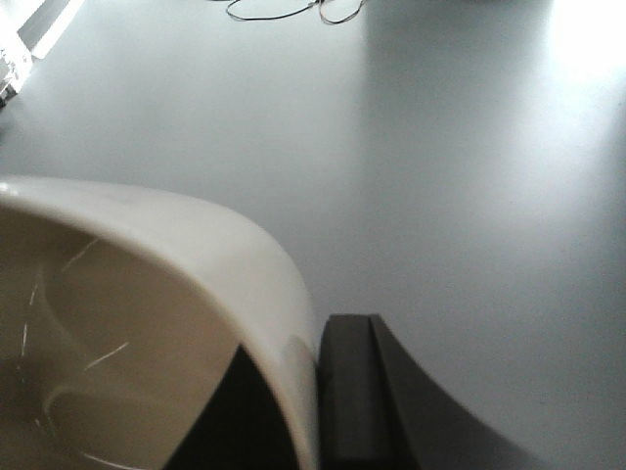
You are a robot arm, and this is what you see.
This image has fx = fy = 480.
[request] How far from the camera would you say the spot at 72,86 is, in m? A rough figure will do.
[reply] roughly 2.13 meters
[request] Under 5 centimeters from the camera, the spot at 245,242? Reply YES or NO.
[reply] NO
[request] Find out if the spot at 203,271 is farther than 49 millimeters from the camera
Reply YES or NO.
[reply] YES
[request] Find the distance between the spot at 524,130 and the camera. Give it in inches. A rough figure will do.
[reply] roughly 64 inches
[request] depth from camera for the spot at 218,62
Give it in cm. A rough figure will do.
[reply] roughly 212 centimeters
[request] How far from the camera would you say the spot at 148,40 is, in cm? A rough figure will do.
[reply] roughly 231 centimeters
